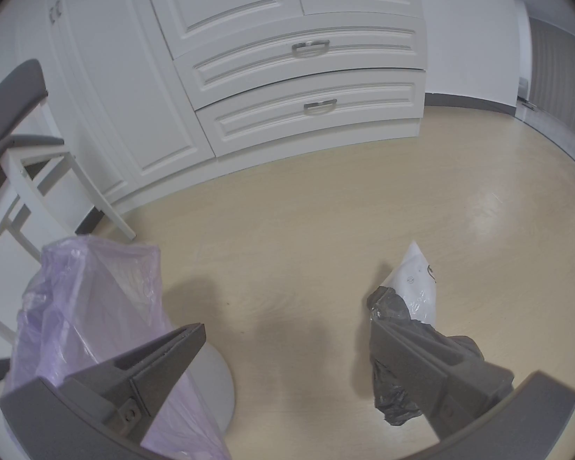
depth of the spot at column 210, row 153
0.612 meters or so.

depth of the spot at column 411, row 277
0.187 meters or so.

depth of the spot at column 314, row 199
0.452 meters or so.

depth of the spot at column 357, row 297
0.262 meters or so.

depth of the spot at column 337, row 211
0.402 meters or so.

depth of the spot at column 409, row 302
0.173 meters or so.

